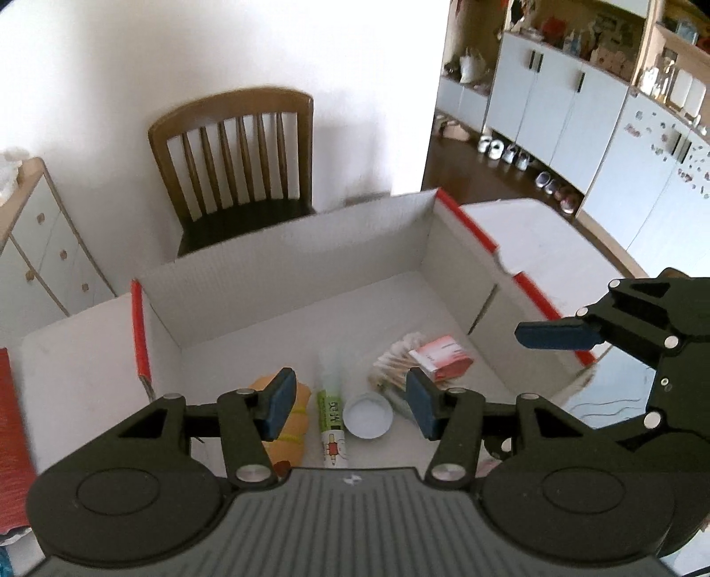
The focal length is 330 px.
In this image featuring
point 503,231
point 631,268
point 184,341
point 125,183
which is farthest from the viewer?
point 631,268

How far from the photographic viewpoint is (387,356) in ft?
0.87

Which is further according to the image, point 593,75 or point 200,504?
point 593,75

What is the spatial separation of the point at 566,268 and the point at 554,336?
0.31 metres

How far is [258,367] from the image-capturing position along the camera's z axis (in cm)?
28.9

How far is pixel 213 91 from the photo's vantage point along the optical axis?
2.322 ft

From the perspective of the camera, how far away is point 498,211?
0.46 metres

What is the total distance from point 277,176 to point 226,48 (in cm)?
42.6

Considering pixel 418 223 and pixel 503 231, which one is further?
pixel 503 231

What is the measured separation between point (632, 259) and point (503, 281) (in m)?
1.98

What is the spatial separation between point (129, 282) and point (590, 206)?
241.9 cm

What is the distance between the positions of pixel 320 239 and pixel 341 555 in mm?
251

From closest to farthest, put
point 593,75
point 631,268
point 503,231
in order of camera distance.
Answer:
point 503,231, point 593,75, point 631,268

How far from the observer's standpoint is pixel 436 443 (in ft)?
0.82

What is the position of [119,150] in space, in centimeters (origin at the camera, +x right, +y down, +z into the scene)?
(-63.3, -39.7, 68.5)

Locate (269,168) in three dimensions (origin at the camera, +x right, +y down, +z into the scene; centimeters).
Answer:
(-23.9, -37.5, 91.8)

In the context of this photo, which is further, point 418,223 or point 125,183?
point 125,183

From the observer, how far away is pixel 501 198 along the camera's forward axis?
1.87 metres

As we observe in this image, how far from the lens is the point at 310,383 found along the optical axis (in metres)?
0.28

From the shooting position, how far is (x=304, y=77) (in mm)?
790

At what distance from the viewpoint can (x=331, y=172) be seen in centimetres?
109.3

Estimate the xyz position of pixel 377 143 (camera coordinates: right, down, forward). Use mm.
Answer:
(96, -529, 1071)

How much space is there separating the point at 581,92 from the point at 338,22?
5.191 feet
